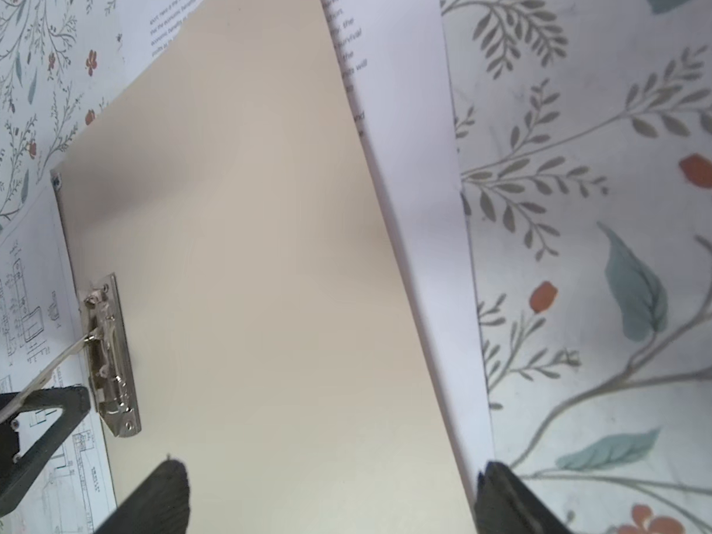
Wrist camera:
Query: Let me know the depth of the spot at pixel [651, 375]. Tell me briefly.
Result: The spot at pixel [651, 375] sits about 11.9 cm away.
Query: Find the depth of the spot at pixel [663, 509]. Tell me briefly.
Result: I'd say 11.8 cm.
Query: the spot at pixel [424, 308] vs the spot at pixel [11, 118], which is further away
Tell me briefly.
Result: The more distant is the spot at pixel [11, 118].
